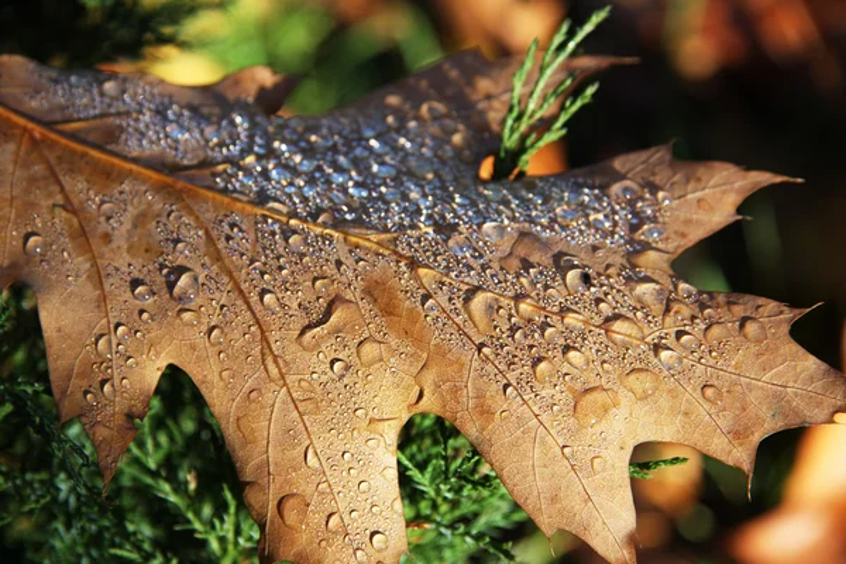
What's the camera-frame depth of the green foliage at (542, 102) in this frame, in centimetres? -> ~16.4 centimeters.
